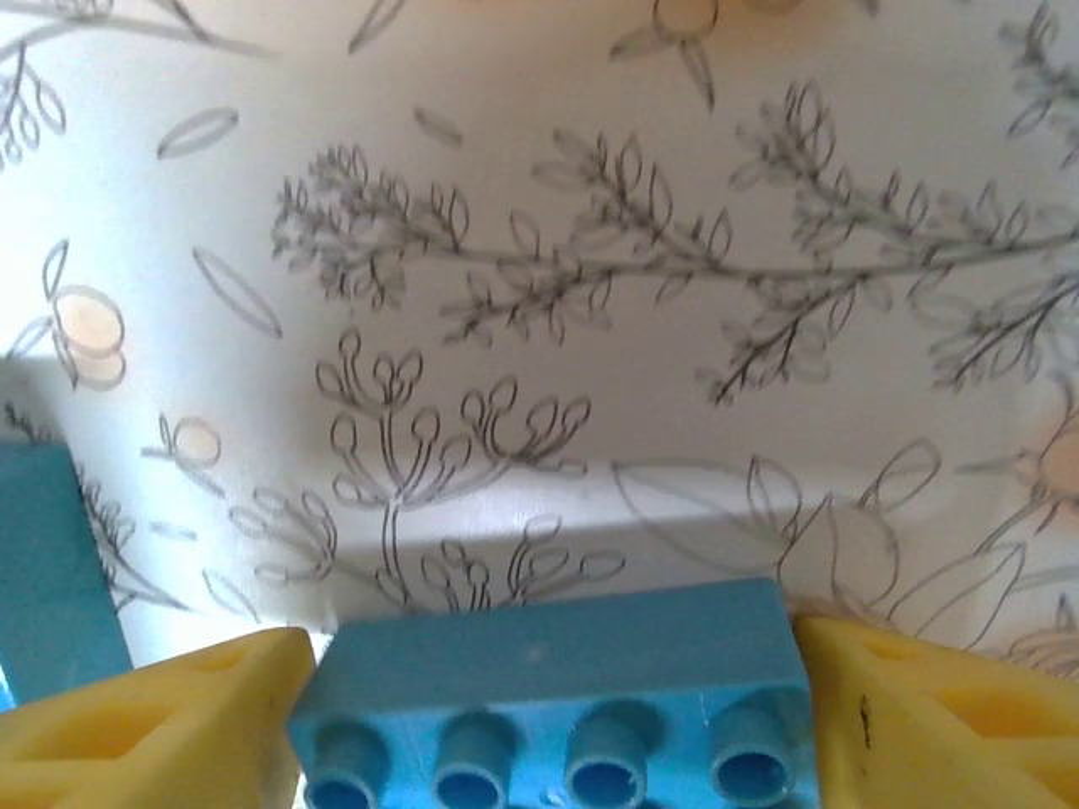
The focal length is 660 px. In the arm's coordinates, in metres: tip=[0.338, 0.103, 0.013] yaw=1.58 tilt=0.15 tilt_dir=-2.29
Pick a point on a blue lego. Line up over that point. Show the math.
Blue lego: pixel (540, 649)
Where the gripper would land: (552, 654)
Gap right in the picture ≈ -0.001 m
Gap up in the picture ≈ 0.006 m
Picture right, in the arm's axes = (cos(yaw), sin(yaw)) = (cos(1.58), sin(1.58)) = (-0.009, 1.000)
Picture up, in the arm's axes = (-sin(yaw), cos(yaw)) = (-1.000, -0.009)
Move = gap right × picture right + gap up × picture up = -0.001 × (-0.009, 1.000) + 0.006 × (-1.000, -0.009) = (-0.006, -0.001) m
Goal = tip + move = (0.338, 0.103) + (-0.006, -0.001) = (0.332, 0.102) m
Distance to move = √((-0.006)² + (-0.001)²) = 0.006 m
Already lined up (within 0.02 m)? 0.006 < 0.02, so yes
